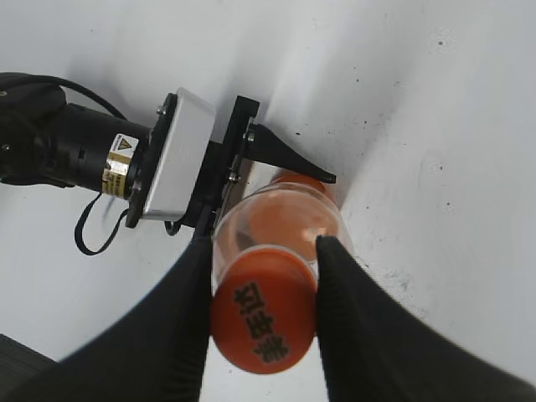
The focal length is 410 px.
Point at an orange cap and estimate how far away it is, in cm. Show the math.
Pixel: (263, 322)
Edges: (262, 373), (264, 248)
Size in the image = sqrt((264 - 262)**2 + (373 - 248)**2) = 125 px
Actual size ~ 3.3 cm
Depth = focal length * actual size / size in the image = 410 * 3.3 / 125 = 10.8 cm
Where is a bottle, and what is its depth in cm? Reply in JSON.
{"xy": [265, 271], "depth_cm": 10.9}
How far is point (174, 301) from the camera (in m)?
0.085
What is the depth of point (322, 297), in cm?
10.3
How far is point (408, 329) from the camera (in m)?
0.074
